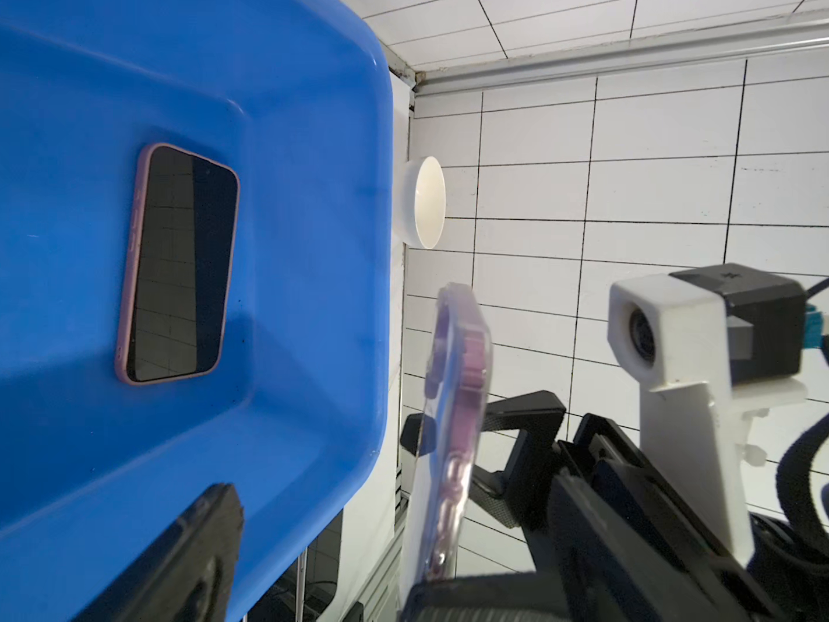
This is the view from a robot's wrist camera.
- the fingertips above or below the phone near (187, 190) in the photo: below
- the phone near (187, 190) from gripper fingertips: 0.253 meters
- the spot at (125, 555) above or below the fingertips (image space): below
